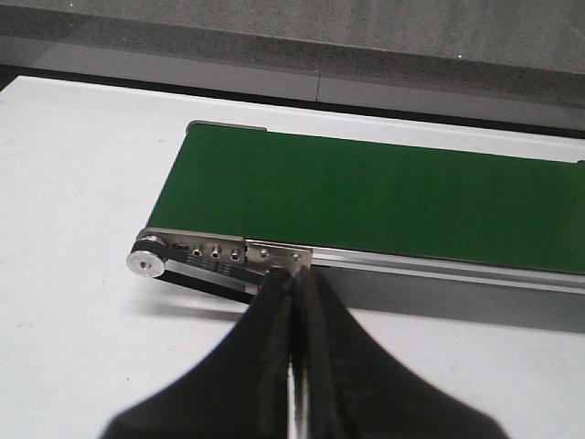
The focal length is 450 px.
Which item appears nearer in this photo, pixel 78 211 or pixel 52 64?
pixel 78 211

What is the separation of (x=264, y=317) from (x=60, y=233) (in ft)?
1.263

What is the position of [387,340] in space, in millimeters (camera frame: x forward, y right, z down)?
(364, 76, 114)

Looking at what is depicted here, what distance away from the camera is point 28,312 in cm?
35.3

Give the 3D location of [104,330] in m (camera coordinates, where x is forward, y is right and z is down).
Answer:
(0.348, -0.145, 0.101)

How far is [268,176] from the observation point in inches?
15.68

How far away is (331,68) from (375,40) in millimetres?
67

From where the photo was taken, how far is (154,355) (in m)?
0.336

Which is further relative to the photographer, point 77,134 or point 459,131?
point 459,131

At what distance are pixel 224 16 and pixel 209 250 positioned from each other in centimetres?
39.2

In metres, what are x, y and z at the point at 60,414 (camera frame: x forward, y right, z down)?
(0.299, -0.154, 0.142)

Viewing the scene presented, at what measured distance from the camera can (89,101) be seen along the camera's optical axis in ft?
1.938

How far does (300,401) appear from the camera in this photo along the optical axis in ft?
0.333

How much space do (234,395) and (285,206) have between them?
30.7 centimetres

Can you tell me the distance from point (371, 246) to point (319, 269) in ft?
0.271

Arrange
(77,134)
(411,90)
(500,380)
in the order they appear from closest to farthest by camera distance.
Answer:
(500,380) → (77,134) → (411,90)

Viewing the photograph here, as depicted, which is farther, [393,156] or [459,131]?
[459,131]

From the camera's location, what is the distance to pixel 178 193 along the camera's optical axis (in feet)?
1.210

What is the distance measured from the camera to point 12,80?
0.622m

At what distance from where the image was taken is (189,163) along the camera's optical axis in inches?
15.82

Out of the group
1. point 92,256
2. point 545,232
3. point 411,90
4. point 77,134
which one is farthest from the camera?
point 411,90

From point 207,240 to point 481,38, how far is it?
0.514 m

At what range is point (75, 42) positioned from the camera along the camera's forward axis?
1.961 ft
